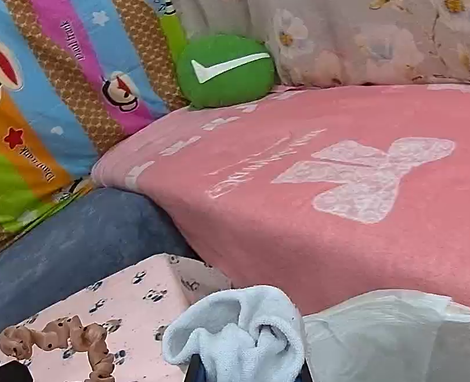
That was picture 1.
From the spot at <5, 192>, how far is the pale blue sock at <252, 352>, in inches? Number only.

43.8

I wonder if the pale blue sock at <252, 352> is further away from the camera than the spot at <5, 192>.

nope

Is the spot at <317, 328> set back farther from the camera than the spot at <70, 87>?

nope

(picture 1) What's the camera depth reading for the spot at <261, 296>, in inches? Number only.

4.7

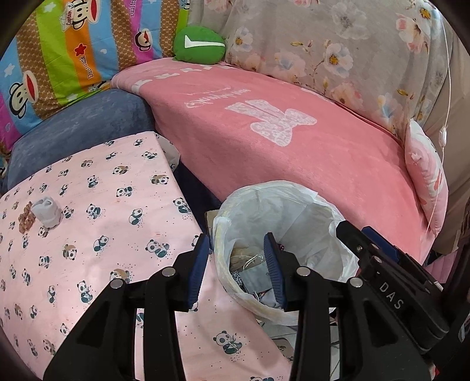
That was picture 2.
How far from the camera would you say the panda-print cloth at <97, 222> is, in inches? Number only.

9.7

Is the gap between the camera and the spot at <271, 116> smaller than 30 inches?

yep

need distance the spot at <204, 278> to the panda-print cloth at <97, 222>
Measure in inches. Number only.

8.3

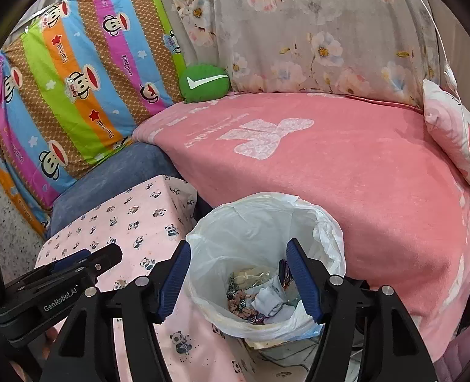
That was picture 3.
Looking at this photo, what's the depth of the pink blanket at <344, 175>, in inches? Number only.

12.8

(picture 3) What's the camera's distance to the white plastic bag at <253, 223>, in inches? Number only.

15.6

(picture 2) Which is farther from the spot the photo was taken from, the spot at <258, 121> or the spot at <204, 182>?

spot at <204, 182>

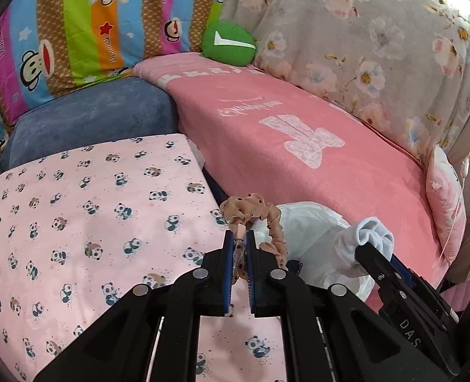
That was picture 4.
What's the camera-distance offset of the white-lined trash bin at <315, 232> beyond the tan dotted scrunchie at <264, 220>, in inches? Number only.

10.5

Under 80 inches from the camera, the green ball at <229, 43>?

yep

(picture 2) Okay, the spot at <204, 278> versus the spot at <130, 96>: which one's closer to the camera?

spot at <204, 278>

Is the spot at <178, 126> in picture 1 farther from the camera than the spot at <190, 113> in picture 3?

yep

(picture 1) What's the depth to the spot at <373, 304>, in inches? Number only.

12.4

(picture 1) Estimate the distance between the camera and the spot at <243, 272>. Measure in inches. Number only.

24.3

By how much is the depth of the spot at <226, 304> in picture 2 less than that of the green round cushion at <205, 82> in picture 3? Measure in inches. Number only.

36.3

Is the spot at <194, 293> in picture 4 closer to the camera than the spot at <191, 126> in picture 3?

yep

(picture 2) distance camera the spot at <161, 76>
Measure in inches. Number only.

26.1

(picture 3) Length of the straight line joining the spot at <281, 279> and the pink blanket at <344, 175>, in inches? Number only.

10.8

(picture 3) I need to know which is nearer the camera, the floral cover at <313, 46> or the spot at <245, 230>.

spot at <245, 230>

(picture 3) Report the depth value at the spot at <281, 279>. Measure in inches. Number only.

15.9

